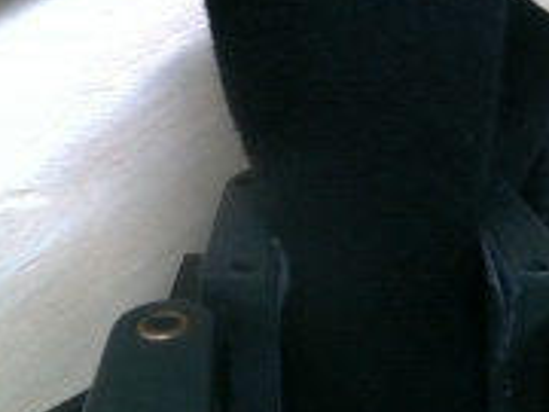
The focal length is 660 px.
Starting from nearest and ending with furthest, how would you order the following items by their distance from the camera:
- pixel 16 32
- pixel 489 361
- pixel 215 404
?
pixel 215 404
pixel 489 361
pixel 16 32

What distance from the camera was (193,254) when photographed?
115 millimetres

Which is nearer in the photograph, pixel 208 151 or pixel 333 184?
pixel 333 184

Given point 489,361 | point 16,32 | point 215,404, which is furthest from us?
point 16,32

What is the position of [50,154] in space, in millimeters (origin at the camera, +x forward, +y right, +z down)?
(120, -40, -9)

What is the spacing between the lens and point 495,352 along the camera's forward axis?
0.079 m

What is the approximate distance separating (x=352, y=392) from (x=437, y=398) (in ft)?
0.036

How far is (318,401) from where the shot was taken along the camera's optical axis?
0.087 meters

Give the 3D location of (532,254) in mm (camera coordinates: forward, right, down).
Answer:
(79, 31, 6)

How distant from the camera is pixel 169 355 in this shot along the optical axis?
0.067m

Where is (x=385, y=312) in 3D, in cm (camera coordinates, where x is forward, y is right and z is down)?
(8.4, 1.4, 1.3)

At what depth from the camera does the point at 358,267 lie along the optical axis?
3.28 inches

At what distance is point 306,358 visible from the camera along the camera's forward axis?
0.086m

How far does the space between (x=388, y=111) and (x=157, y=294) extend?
0.223 ft

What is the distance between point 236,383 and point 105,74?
0.221 feet

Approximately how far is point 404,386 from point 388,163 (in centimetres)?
2.9

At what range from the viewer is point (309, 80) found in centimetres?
7.5

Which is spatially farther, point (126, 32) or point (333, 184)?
point (126, 32)

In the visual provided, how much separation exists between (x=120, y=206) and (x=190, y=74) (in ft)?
0.092

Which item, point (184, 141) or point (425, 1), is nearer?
point (425, 1)

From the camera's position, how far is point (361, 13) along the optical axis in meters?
0.071

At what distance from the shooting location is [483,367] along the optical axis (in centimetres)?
8.5
